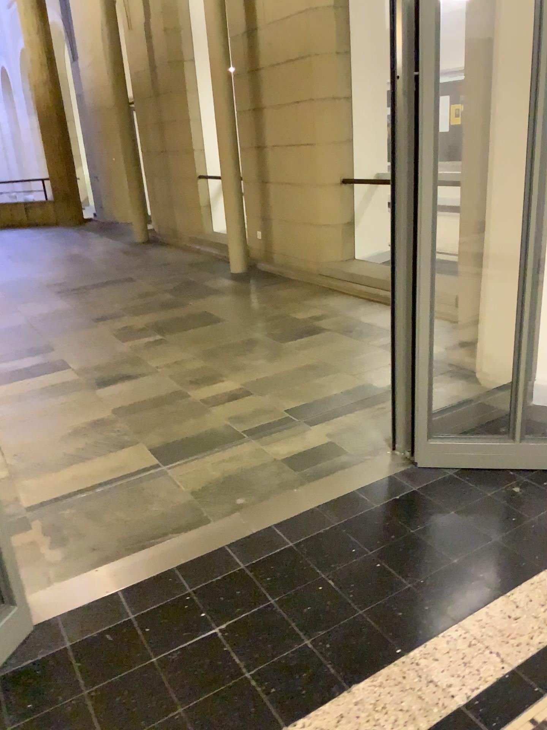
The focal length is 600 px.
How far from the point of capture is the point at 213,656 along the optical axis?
1748 millimetres

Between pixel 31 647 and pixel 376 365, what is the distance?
2.58 meters

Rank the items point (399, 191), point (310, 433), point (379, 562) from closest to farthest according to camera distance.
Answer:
point (379, 562)
point (399, 191)
point (310, 433)

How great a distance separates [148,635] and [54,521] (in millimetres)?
807

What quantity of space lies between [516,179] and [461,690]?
176 centimetres

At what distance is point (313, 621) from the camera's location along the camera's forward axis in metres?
1.84

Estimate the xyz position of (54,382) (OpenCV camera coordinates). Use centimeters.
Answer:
(-144, 17, 396)

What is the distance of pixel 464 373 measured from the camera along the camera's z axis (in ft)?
11.6

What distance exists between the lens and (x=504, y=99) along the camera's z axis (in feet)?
7.25

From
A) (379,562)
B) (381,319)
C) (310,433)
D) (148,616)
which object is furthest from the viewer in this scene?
(381,319)

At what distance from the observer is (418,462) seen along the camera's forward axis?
2.64 metres

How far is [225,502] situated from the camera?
2490 millimetres

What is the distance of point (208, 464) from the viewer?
9.15 feet

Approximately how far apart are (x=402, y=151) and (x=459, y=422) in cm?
124

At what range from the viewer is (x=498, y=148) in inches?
88.7

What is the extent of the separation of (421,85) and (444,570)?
5.45 feet

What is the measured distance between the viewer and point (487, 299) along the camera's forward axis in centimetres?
314

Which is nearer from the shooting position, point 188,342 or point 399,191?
point 399,191

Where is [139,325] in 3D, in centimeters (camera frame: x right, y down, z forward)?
(-110, -26, 498)

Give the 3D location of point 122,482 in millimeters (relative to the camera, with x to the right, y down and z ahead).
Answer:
(-673, 561, 2703)

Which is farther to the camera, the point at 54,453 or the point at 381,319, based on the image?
the point at 381,319

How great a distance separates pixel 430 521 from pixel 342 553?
1.23 feet

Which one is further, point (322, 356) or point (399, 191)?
point (322, 356)
